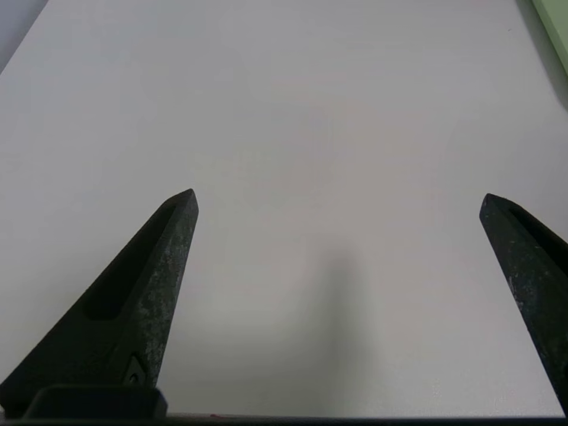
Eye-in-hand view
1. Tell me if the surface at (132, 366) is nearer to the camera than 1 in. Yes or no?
No
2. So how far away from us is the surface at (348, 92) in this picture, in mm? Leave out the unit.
269
